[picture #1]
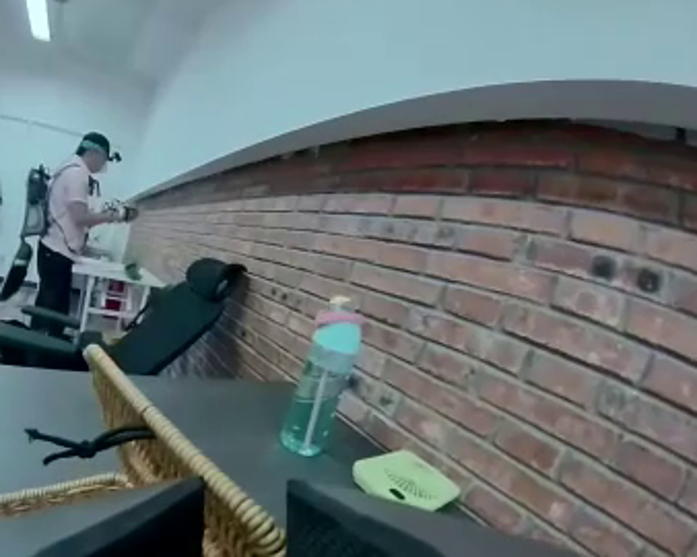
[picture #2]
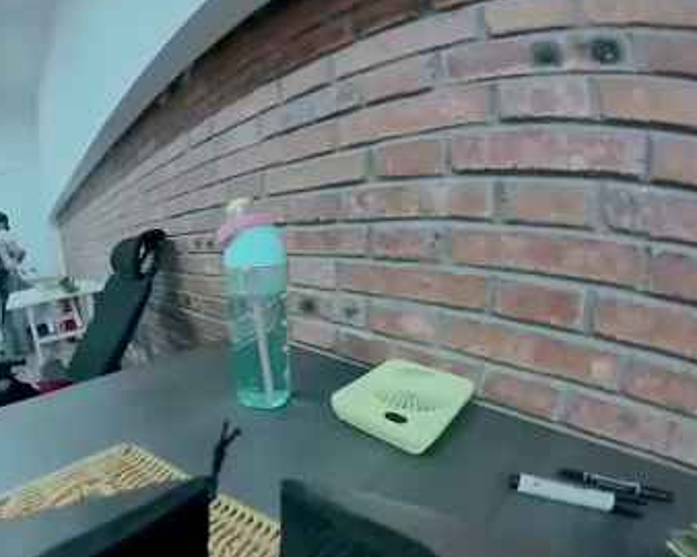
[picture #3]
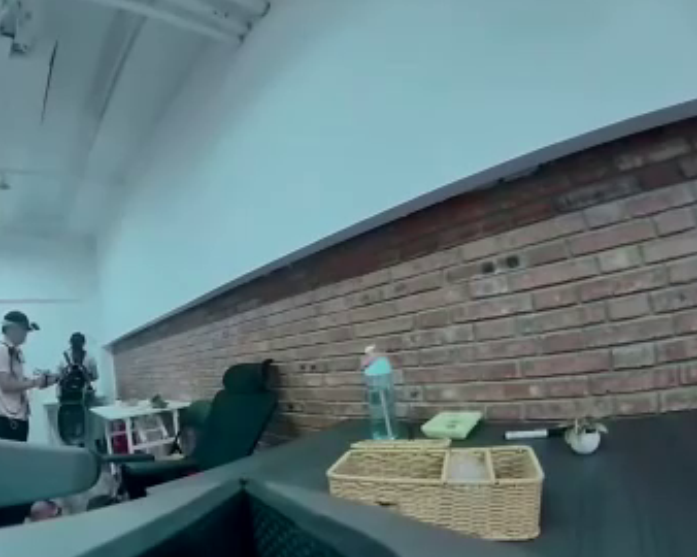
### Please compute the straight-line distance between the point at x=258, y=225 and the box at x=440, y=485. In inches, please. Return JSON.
{"answer_in": 48.9}

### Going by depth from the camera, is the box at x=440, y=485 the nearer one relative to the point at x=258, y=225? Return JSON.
{"answer": true}

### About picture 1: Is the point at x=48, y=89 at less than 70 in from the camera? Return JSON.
{"answer": false}

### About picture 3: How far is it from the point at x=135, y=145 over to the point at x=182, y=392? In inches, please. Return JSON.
{"answer_in": 92.8}

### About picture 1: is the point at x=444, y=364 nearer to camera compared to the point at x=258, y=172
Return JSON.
{"answer": true}

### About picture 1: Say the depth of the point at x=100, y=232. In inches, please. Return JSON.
{"answer_in": 126.2}

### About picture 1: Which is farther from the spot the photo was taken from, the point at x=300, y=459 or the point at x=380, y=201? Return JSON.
{"answer": "point at x=380, y=201"}

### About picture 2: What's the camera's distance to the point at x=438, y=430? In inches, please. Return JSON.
{"answer_in": 12.9}

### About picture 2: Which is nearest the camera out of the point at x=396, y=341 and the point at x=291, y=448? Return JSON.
{"answer": "point at x=291, y=448"}

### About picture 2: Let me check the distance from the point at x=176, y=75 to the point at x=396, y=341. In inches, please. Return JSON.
{"answer_in": 33.3}

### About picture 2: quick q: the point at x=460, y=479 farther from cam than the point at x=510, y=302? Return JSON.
{"answer": false}

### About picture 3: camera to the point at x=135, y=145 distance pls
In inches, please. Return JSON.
{"answer_in": 95.4}

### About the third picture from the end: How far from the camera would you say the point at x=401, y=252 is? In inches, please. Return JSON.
{"answer_in": 28.2}

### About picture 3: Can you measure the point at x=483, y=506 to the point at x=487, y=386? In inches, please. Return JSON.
{"answer_in": 23.9}

